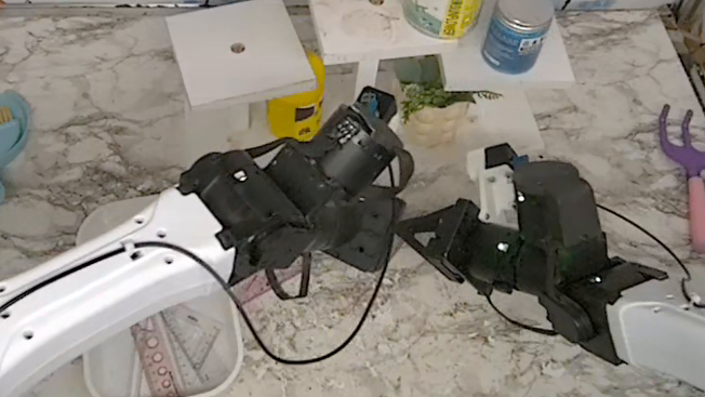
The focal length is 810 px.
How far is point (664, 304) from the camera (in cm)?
61.2
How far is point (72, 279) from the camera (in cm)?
47.9
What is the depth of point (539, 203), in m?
0.711
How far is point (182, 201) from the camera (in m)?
0.534
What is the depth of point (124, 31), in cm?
122.2
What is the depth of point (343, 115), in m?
0.585
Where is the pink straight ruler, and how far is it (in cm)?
(157, 347), 90.4 cm
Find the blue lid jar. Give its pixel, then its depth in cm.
(513, 40), 90.4 cm
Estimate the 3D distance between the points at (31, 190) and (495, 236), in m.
0.581
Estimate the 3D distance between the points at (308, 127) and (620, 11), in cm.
84.3
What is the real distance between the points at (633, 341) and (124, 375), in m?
0.514
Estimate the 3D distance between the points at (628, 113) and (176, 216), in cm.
81.8
